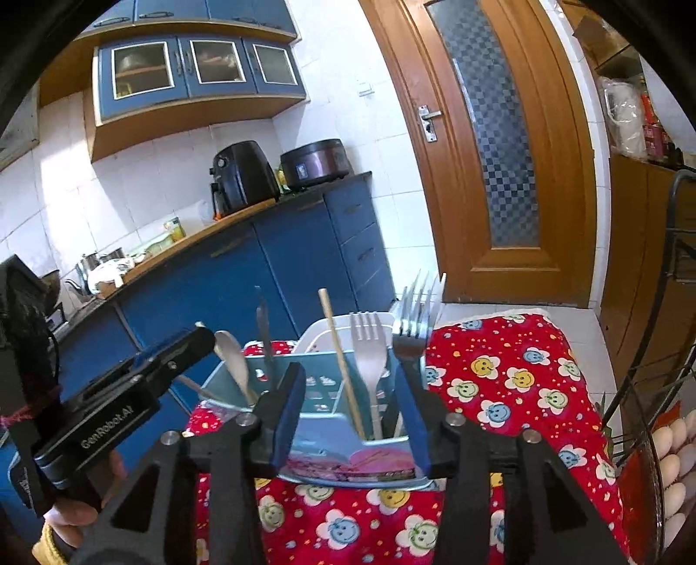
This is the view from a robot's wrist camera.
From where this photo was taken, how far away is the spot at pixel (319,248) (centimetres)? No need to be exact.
101
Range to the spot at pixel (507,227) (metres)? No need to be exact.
1.05
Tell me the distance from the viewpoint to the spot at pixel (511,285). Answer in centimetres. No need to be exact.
118
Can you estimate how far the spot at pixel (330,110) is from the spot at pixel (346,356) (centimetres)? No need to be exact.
141
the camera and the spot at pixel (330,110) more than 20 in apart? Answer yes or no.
yes
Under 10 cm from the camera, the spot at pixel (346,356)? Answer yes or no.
no
